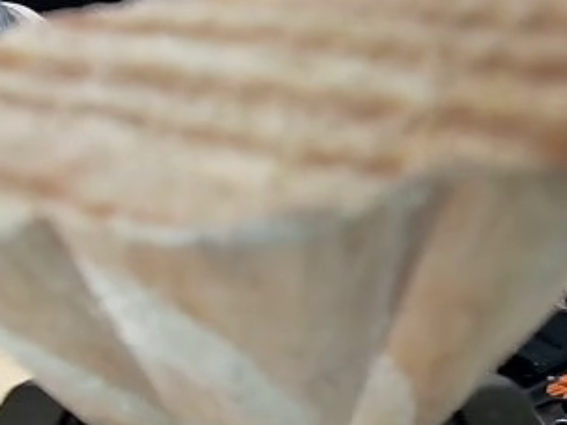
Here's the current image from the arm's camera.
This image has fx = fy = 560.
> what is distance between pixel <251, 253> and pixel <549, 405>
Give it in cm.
roughly 20.7cm
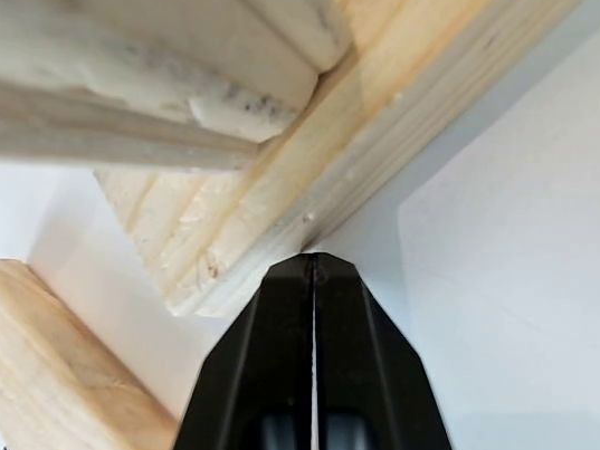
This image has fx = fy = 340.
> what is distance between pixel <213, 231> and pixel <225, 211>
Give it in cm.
roughly 0.6cm
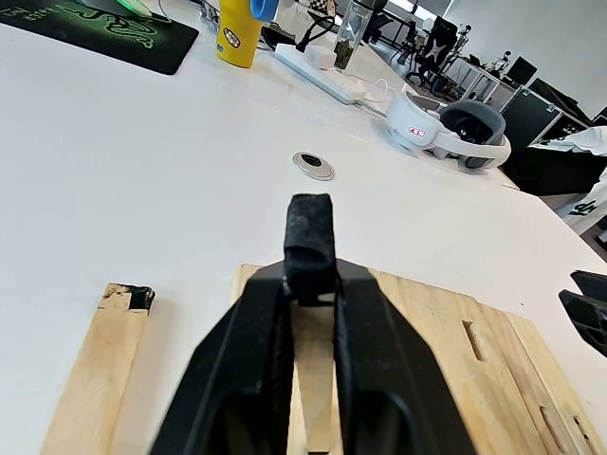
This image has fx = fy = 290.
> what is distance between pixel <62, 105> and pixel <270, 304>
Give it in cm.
roughly 33.7cm
